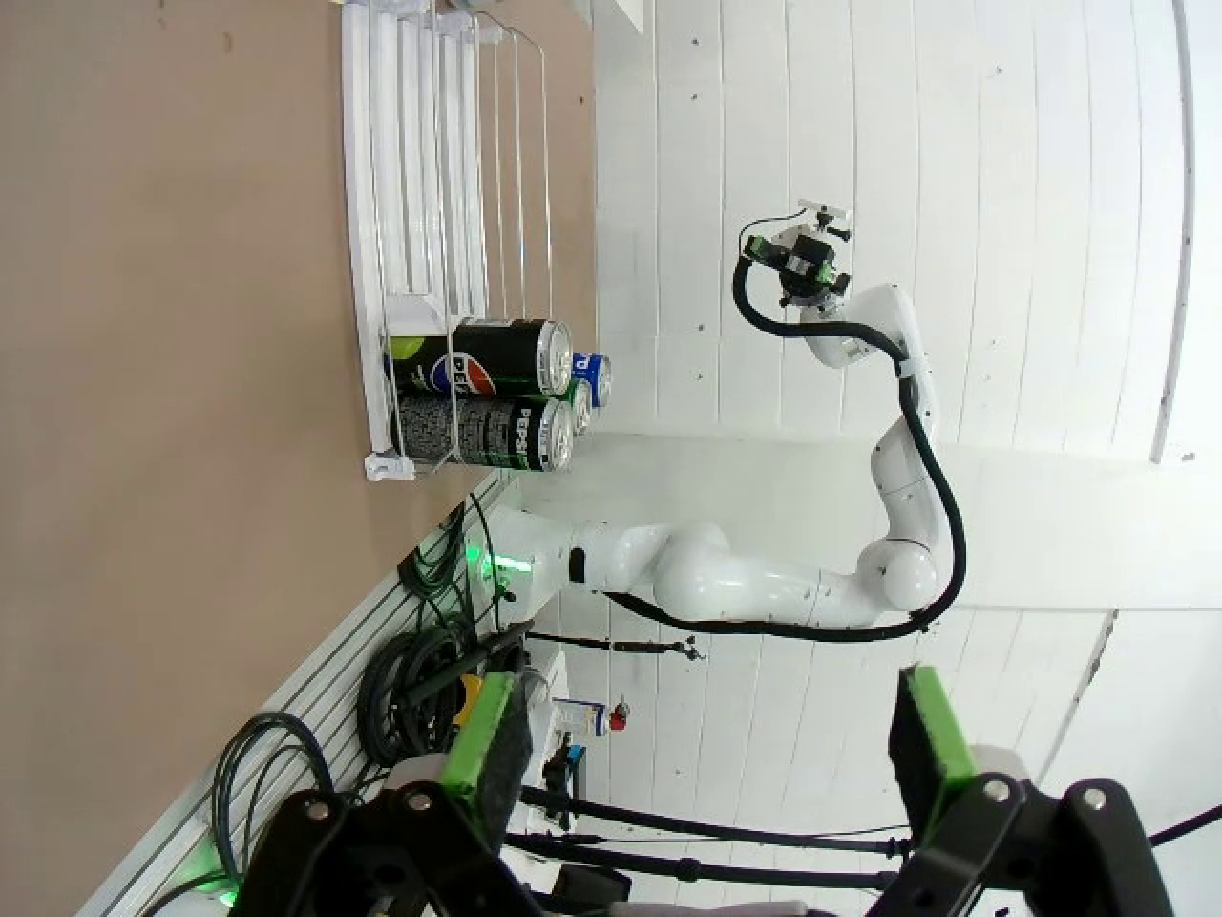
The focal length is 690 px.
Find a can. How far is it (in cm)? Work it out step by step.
Pixel: (503, 354)
Edge pixels: (390, 357), (571, 357)
Apparent size = 571 - 390 = 181 px
Real size: about 13.5 cm
Depth = focal length * real size / apparent size = 690 * 13.5 / 181 = 51.5 cm
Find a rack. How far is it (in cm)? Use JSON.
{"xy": [434, 128], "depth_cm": 53.3}
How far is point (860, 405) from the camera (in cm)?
190.5
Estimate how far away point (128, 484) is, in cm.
28.7
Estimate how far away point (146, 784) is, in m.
0.291
